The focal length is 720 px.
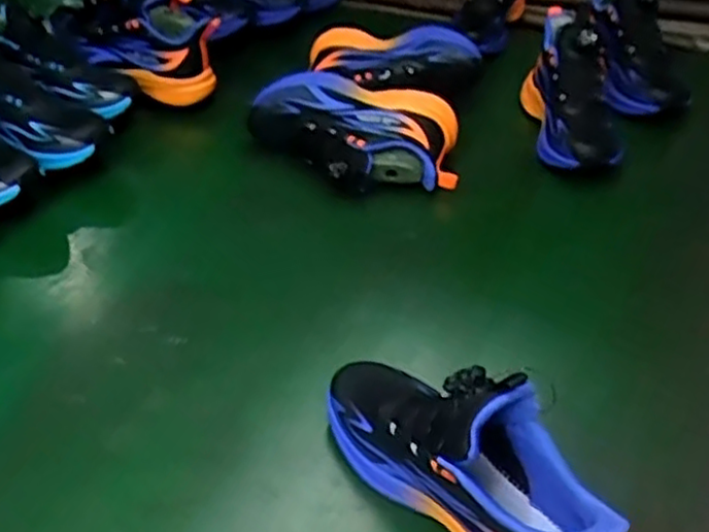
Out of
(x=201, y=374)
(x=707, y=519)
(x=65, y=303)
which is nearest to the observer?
(x=707, y=519)

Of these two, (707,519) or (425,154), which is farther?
(425,154)

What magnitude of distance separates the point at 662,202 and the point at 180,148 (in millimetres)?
617

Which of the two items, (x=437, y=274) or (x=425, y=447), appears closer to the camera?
(x=425, y=447)

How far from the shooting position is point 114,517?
20.44 inches

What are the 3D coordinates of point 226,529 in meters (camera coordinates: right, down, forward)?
(-0.095, 0.196, 0.521)

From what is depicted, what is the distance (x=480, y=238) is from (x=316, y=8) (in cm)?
63.9

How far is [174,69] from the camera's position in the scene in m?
1.00

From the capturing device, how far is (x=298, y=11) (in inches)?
48.60

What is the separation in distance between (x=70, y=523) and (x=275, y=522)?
0.15 m

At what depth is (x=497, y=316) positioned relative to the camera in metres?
0.74

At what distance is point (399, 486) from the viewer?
1.722ft

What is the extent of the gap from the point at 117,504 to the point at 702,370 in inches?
19.89

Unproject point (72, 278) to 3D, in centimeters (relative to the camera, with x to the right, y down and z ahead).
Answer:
(-30.1, 1.4, 74.7)

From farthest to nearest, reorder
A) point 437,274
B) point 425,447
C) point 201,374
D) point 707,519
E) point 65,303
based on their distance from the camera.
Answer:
point 437,274, point 65,303, point 201,374, point 707,519, point 425,447

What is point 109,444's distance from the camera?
22.46 inches

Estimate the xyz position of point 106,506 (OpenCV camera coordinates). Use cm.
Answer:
(-18.8, 18.3, 52.5)

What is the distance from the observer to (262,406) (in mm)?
595

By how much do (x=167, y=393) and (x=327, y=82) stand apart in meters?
0.47

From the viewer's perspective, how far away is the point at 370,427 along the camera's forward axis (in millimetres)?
531

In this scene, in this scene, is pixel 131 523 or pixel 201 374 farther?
pixel 201 374

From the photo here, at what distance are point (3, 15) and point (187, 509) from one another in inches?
28.68

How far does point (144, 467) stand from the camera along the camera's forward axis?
0.55m
